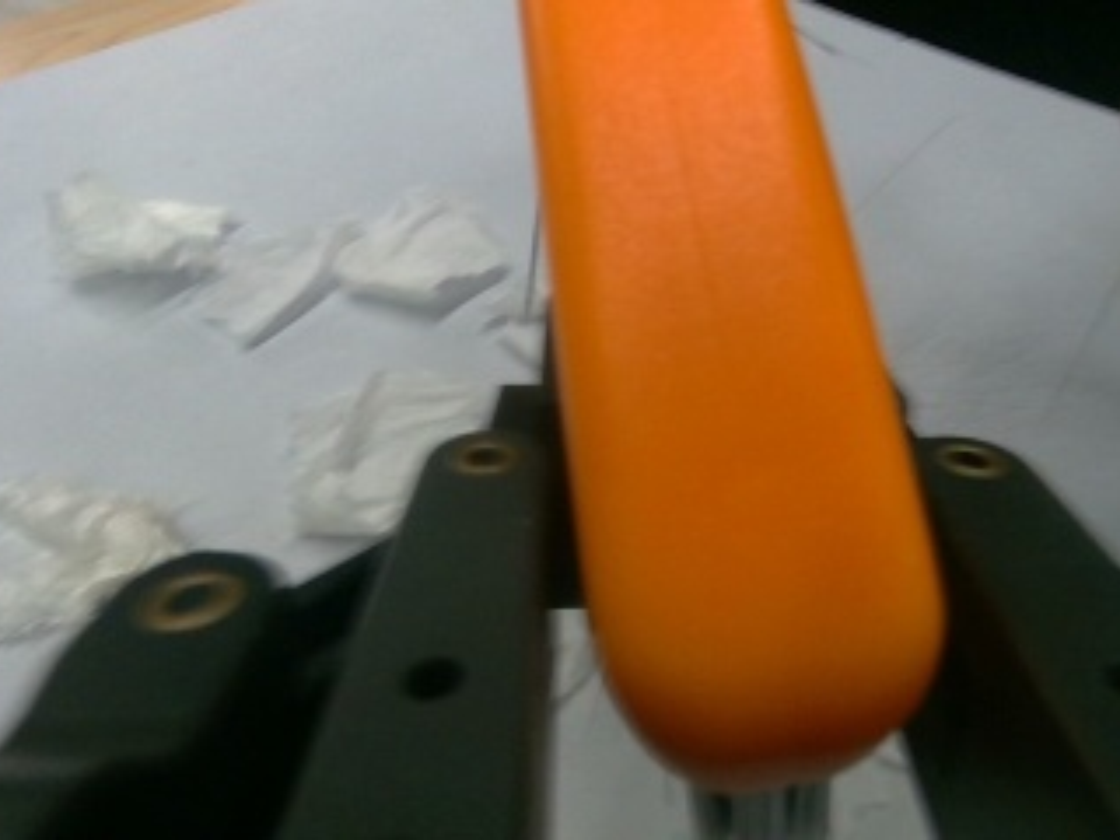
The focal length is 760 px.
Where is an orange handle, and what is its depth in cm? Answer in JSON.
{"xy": [764, 600], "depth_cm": 6.6}
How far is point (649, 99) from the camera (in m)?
0.085
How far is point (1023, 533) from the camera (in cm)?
7.2
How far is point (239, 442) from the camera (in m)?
0.199
